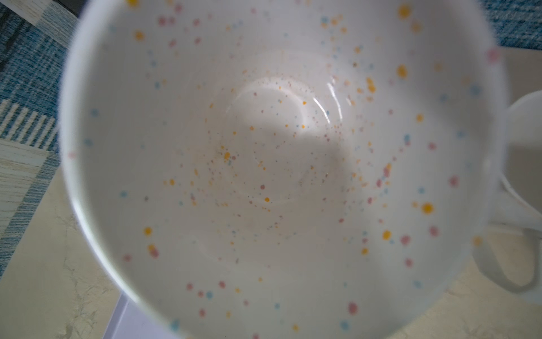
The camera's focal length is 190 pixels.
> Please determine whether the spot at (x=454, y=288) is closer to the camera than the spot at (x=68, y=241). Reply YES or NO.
YES
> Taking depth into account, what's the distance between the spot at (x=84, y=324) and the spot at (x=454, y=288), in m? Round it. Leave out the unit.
0.49
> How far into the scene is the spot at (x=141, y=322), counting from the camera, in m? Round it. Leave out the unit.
0.26
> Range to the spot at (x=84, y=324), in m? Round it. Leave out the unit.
0.29
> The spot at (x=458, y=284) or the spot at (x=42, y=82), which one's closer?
spot at (x=458, y=284)
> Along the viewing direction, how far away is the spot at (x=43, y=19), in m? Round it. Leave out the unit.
0.38
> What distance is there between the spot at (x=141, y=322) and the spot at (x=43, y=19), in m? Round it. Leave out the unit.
0.56
